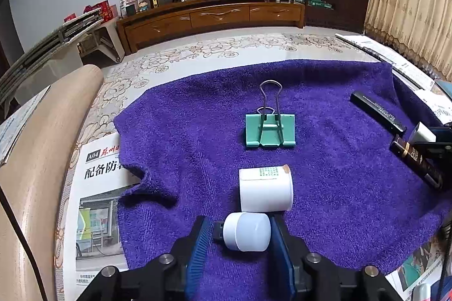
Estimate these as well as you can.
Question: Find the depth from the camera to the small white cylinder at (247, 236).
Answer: 10.4 cm

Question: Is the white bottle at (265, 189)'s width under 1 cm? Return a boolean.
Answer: False

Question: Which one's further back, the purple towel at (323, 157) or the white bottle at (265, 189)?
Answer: The purple towel

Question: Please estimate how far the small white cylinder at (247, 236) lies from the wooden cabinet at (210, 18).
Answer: 196.4 cm

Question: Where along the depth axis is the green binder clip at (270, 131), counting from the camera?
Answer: 15.8 cm

